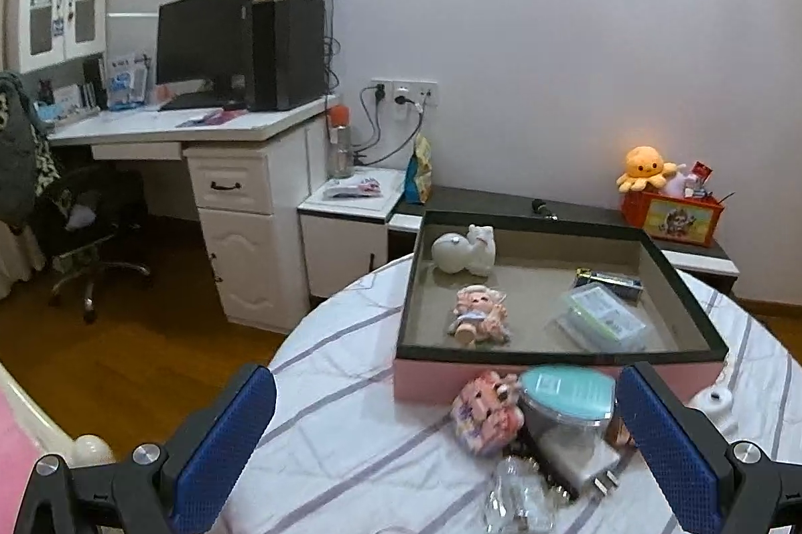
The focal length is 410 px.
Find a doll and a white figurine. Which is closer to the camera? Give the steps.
Doll: at (480, 312), depth ≈ 35.2 cm
White figurine: at (453, 251), depth ≈ 44.0 cm
Depths: 35.2 < 44.0
Answer: doll
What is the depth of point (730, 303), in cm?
43.2
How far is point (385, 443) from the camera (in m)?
0.27
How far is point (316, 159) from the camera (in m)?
1.33
